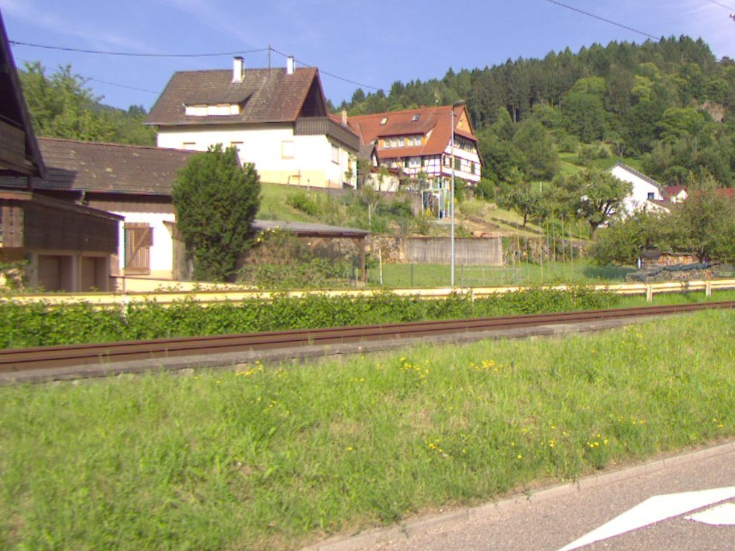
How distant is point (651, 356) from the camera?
802 centimetres

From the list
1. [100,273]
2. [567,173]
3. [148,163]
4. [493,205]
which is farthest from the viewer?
[493,205]

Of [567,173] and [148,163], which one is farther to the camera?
[567,173]

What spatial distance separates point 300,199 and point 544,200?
23143 mm

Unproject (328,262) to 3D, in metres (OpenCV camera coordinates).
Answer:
(-1.66, -0.57, 33.96)

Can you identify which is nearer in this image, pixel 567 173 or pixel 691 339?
pixel 691 339

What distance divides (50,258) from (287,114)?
37.9 m

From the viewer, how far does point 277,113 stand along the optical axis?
58.1 meters

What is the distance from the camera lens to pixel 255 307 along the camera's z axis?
1441cm

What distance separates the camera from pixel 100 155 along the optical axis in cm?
3110

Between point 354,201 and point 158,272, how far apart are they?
660 inches

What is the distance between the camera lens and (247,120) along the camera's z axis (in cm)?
5863

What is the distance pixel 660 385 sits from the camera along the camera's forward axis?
707 centimetres

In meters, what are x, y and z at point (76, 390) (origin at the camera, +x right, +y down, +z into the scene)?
(-1.96, 0.75, 5.36)

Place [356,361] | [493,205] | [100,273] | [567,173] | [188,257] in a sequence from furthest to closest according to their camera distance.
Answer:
[493,205]
[567,173]
[188,257]
[100,273]
[356,361]

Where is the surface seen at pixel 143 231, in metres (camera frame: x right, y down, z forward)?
(-8.78, -1.70, 30.86)

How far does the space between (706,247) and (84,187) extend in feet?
116

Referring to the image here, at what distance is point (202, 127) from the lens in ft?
197

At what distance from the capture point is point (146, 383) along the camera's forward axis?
5.38m

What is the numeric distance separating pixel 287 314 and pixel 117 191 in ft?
59.2

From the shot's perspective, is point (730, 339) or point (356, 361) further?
point (730, 339)

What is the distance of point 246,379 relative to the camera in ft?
18.9

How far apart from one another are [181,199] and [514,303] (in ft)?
45.0
